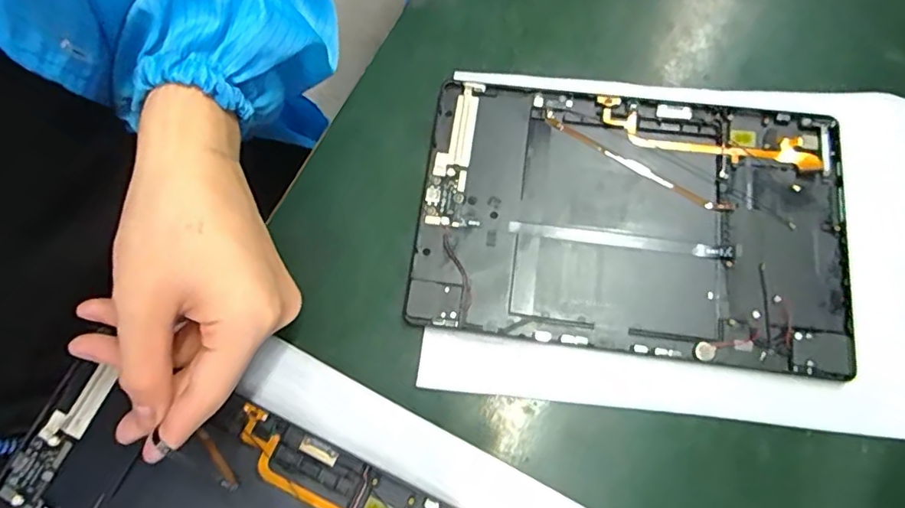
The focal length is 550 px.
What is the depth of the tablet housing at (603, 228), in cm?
31.4
